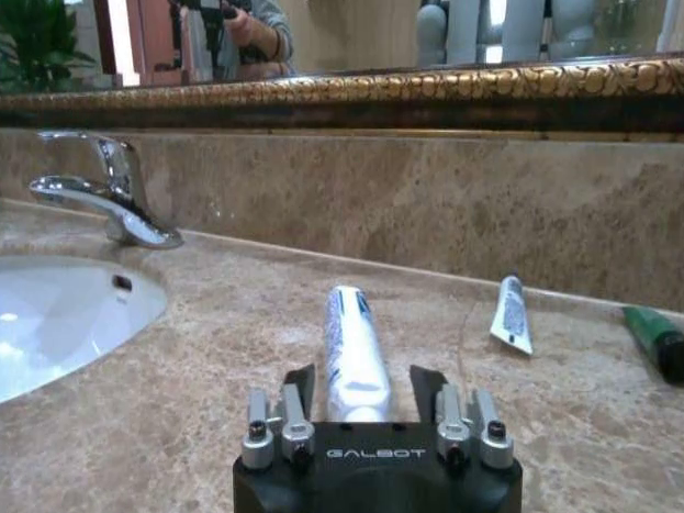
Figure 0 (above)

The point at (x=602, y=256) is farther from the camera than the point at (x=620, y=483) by 18.1 centimeters.
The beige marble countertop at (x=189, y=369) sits 27.5 centimeters from the camera.
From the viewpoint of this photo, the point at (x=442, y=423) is 13.7 centimeters away.
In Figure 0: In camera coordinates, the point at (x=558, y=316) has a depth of 34.5 centimeters.
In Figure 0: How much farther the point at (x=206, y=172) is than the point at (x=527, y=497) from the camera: 39.8 centimeters.
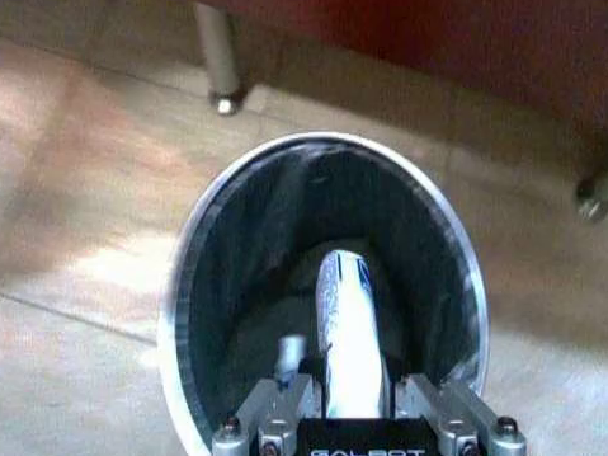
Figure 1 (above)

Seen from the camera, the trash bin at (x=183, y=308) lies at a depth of 29.7 centimeters.
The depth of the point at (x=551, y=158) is 67.7 centimeters.
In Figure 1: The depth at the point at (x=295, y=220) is 41.4 centimeters.
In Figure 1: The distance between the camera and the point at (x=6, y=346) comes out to 55.7 centimeters.
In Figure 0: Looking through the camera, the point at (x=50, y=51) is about 100.4 centimeters away.
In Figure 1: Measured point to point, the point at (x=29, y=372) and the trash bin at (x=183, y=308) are 37.6 centimeters apart.
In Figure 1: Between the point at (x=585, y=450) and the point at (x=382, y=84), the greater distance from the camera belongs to the point at (x=382, y=84).
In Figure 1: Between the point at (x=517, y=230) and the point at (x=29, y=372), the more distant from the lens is the point at (x=517, y=230).
